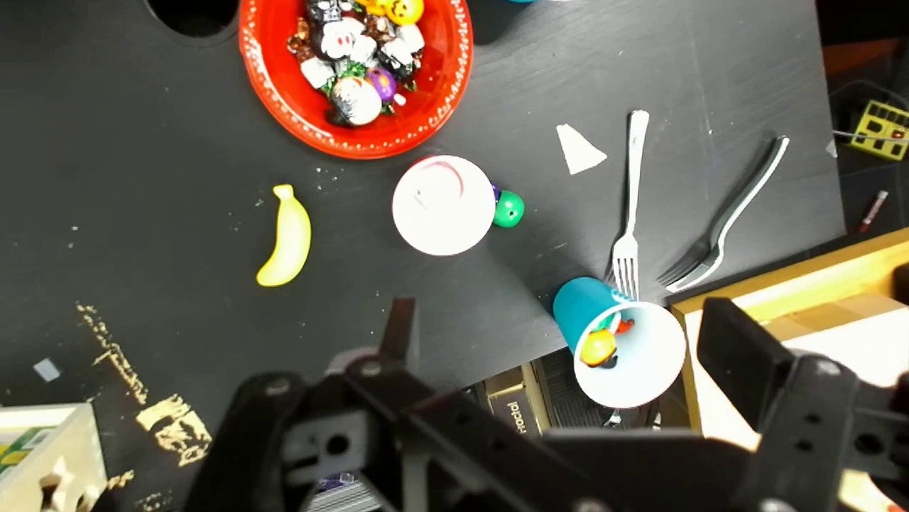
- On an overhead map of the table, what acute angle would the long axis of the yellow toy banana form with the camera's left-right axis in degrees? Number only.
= 74
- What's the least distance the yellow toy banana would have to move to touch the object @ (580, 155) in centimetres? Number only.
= 24
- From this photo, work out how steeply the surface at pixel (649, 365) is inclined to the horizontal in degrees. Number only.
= 79
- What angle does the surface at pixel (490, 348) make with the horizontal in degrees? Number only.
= 0
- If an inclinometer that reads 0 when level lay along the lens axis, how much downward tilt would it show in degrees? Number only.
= 72
